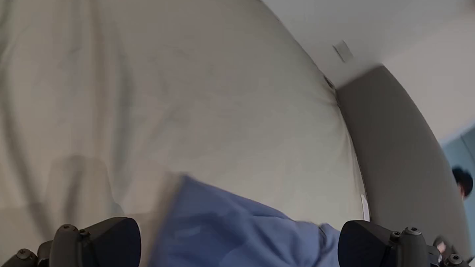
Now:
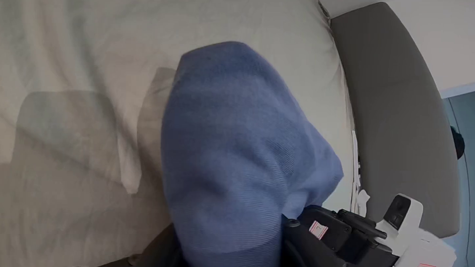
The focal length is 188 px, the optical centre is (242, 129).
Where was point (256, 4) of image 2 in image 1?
[280, 121]
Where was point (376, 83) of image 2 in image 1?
[380, 146]
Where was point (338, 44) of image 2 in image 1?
[344, 113]
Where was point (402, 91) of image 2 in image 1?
[404, 149]
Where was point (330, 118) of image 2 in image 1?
[339, 192]
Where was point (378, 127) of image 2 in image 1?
[386, 186]
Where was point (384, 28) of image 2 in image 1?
[383, 91]
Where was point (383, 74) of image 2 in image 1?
[387, 136]
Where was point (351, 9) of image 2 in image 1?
[353, 77]
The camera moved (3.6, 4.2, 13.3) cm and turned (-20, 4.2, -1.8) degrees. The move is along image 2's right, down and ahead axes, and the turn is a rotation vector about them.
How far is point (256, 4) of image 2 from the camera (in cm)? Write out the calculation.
Match in image 1: (280, 121)
Lens distortion: too large to triangulate
Estimated depth ≈ 25.1 cm
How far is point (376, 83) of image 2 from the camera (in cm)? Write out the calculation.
Match in image 1: (380, 146)
Lens distortion: too large to triangulate
Estimated depth ≈ 81.5 cm
